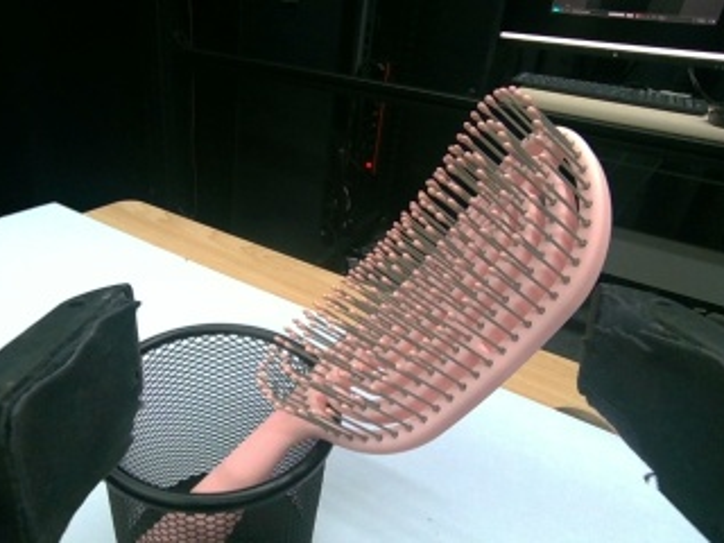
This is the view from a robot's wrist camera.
Operator: Let me know the depth of the point at (39, 349).
Robot: 62 mm
Operator: What's the z-distance of the point at (401, 73) from the camera?
Robot: 1782 mm
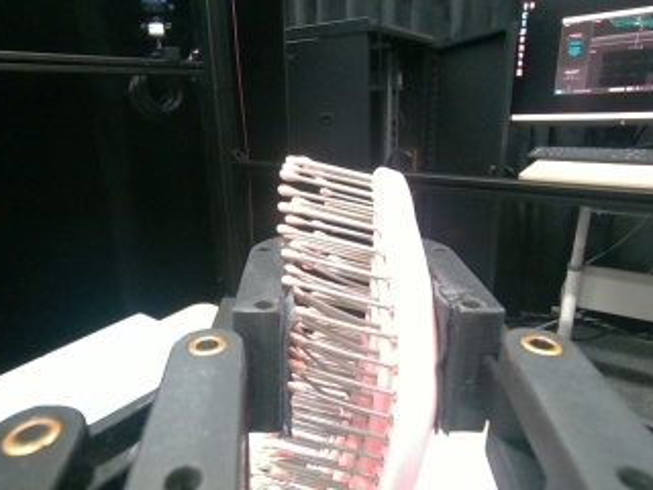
Operator: Let me know the depth of the point at (458, 25).
Robot: 1848 mm
Operator: What's the z-distance of the point at (47, 292) from the camera?
Robot: 1118 mm
